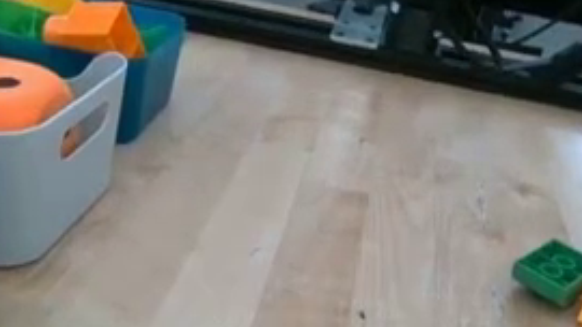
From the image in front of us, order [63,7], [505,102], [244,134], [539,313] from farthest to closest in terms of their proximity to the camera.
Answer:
[505,102]
[244,134]
[63,7]
[539,313]

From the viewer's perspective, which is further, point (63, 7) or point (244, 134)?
point (244, 134)

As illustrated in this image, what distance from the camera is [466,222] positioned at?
1.600ft

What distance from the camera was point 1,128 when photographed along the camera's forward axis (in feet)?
1.113

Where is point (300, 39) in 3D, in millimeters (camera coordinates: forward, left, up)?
(737, -8, 125)

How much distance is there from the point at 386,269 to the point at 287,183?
0.108m

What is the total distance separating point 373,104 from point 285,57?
123 millimetres

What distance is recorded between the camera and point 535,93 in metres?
0.724

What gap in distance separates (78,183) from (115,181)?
0.064 metres

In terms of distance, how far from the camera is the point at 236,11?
30.92 inches

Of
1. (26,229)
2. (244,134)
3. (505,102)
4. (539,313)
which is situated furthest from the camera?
(505,102)

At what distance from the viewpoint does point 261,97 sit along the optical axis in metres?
0.623

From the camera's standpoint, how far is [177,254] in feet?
1.313

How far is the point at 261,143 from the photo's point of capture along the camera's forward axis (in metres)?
0.545

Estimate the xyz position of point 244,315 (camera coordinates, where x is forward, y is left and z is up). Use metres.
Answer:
(0.363, 0.025, -0.081)

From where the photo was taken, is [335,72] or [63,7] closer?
[63,7]

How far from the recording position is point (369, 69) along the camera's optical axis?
73.6 centimetres

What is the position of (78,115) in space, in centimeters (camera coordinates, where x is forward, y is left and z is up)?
(37.0, 11.3, 2.5)

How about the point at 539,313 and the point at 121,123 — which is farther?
the point at 121,123

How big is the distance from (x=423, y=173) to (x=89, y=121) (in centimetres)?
26.3

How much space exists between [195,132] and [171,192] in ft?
0.311

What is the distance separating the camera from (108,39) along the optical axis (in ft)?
1.510

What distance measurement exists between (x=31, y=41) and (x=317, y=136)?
229mm
